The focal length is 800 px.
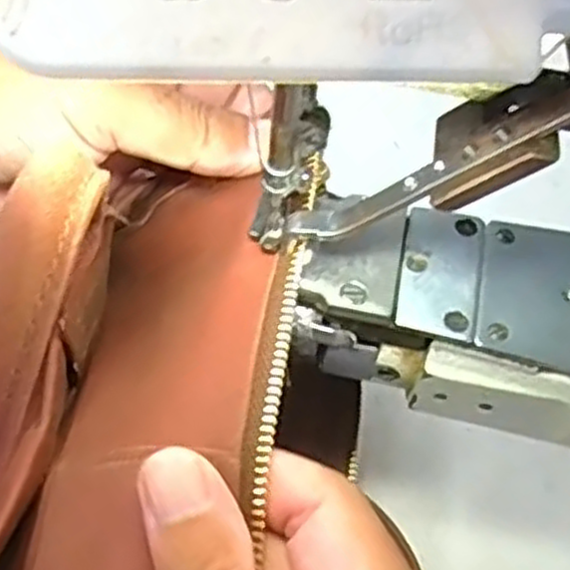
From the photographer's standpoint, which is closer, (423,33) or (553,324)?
(423,33)

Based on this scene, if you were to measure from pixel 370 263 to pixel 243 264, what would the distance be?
35 mm

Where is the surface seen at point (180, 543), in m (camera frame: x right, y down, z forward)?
(-0.023, 0.056, 0.171)

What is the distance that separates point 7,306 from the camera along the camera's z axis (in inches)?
4.82

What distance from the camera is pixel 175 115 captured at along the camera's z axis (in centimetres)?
22.7

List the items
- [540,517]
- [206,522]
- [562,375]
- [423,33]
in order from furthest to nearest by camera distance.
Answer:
[540,517] → [562,375] → [206,522] → [423,33]

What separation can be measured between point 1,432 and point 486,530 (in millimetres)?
251

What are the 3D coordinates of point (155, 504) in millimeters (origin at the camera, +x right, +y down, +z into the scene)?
(-29, 50, 178)

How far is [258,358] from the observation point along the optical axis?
0.199 m

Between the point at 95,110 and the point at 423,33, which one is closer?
the point at 423,33

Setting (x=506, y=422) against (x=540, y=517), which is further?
(x=540, y=517)

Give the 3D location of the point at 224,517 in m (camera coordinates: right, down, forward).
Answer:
(-0.013, 0.052, 0.176)

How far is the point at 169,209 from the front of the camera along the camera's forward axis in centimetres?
25.7

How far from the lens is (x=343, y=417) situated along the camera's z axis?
1.041 ft

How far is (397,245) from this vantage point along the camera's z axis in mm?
224

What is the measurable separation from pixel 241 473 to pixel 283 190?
0.071m

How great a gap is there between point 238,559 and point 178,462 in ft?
0.083

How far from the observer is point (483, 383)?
0.713 ft

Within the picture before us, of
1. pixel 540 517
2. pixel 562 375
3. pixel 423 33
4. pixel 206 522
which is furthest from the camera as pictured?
pixel 540 517

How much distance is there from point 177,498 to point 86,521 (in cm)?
4.2

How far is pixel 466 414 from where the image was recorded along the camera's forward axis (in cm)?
23.0

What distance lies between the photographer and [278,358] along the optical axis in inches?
7.92
